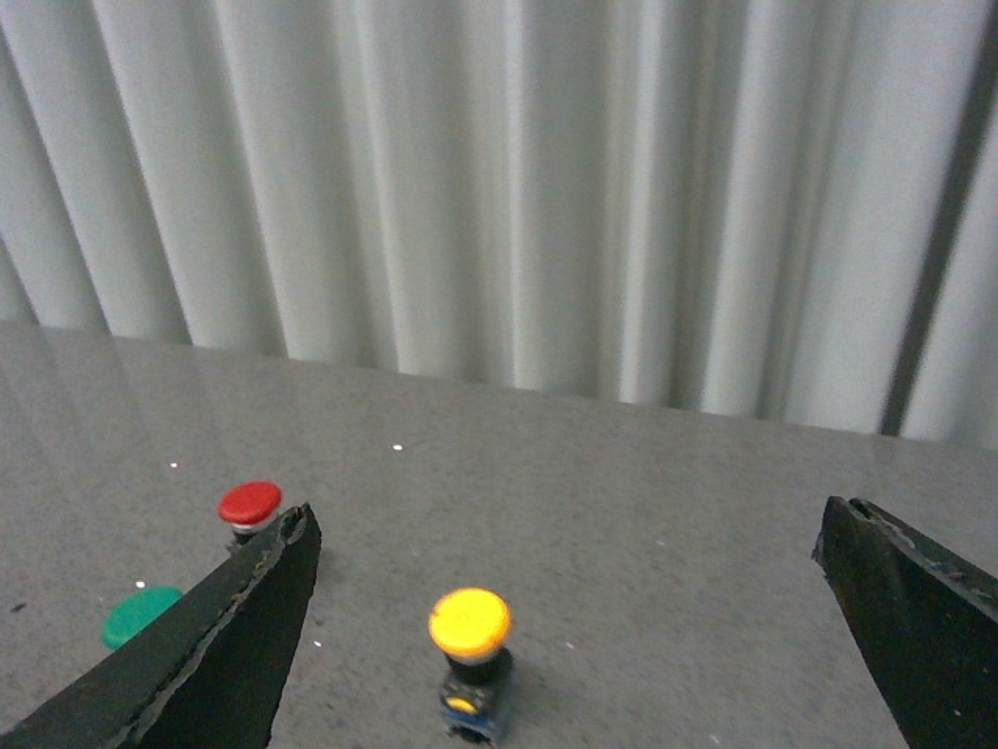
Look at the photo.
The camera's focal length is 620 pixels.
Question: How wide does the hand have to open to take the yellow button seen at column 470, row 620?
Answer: 39 mm

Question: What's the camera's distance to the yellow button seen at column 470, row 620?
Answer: 298 mm

